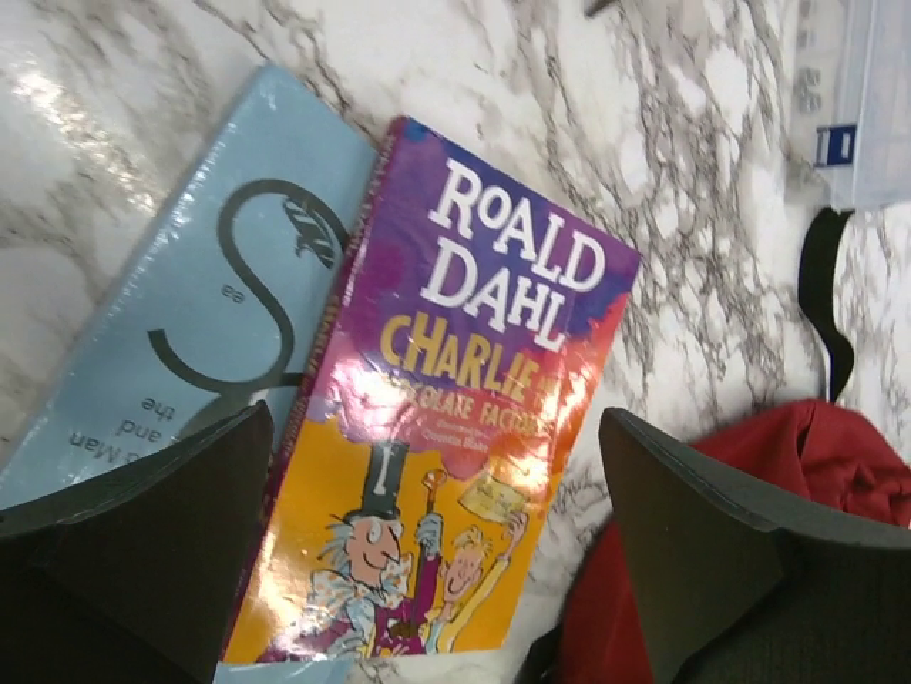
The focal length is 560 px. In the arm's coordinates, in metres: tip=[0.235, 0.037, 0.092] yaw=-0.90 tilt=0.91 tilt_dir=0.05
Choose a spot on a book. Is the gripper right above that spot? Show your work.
Book: at (473, 319)
Spot straight below the gripper: (345, 381)
Offset right in the picture ≈ 0.053 m
Offset up in the picture ≈ 0.018 m
Picture right, in the arm's axes = (cos(yaw), sin(yaw)) = (cos(-0.90), sin(-0.90)) = (0.622, -0.783)
Picture up, in the arm's axes = (-sin(yaw), cos(yaw)) = (0.783, 0.622)
Move = offset right * picture right + offset up * picture up = 0.053 * (0.622, -0.783) + 0.018 * (0.783, 0.622) = (0.047, -0.030) m
Target = tip + move = (0.235, 0.037) + (0.047, -0.030) = (0.282, 0.007) m
Length of the move = sqrt(0.047^2 + (-0.030)^2) = 0.056 m
Lined up (within 0.02 m)? 0.056 >= 0.02, so no
